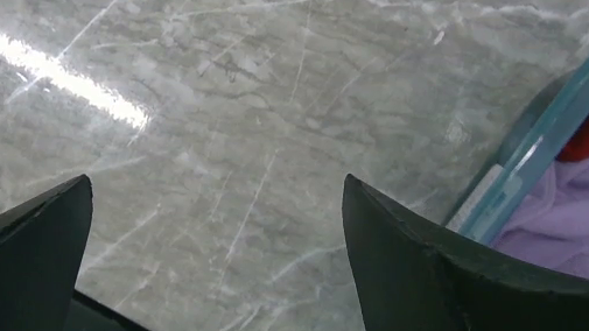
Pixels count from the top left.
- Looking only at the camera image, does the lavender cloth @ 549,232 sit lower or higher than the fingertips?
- lower
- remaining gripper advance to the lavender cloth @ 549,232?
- 3.3 cm
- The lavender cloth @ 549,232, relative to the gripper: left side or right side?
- right
